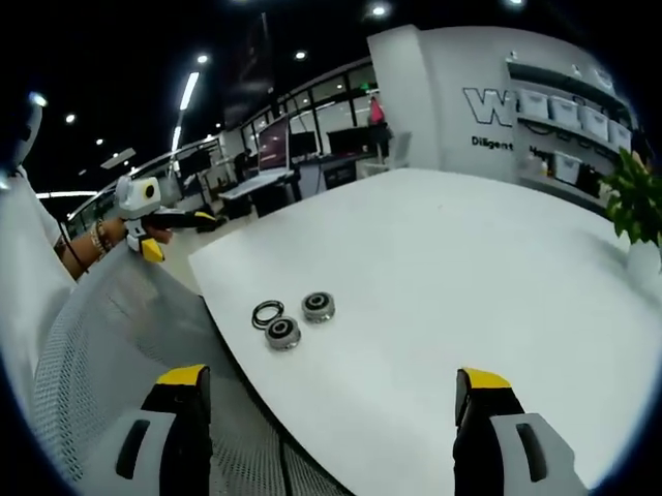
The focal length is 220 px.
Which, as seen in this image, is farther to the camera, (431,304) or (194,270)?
(194,270)

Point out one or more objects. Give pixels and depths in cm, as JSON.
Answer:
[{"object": "wheels", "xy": [281, 331], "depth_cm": 23.5}]

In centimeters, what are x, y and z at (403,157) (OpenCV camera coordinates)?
(76.8, -113.8, 212.9)

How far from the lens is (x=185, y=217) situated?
1.039 ft

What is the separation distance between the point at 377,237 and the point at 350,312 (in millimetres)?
213

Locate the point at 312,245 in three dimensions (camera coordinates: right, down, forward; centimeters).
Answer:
(-4.3, -3.2, 44.8)

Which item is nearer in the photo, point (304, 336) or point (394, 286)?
point (304, 336)

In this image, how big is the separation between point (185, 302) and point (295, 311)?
201mm

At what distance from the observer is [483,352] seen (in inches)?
7.12

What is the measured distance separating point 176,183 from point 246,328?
4838 millimetres

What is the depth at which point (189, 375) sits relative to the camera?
0.08m

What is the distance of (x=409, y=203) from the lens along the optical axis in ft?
1.95

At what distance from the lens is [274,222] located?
0.61m

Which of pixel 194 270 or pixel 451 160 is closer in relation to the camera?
pixel 194 270

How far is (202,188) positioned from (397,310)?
378.8 centimetres

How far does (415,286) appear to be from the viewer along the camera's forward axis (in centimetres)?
29.3

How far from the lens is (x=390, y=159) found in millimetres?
2209

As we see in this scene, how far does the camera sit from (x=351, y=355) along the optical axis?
217mm
